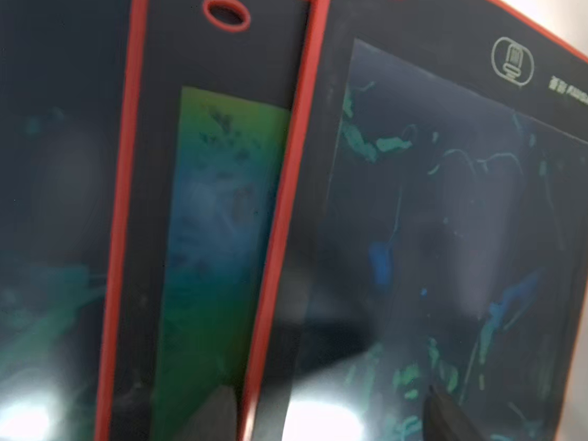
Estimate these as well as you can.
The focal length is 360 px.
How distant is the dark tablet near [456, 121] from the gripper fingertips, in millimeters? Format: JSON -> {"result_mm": 91}
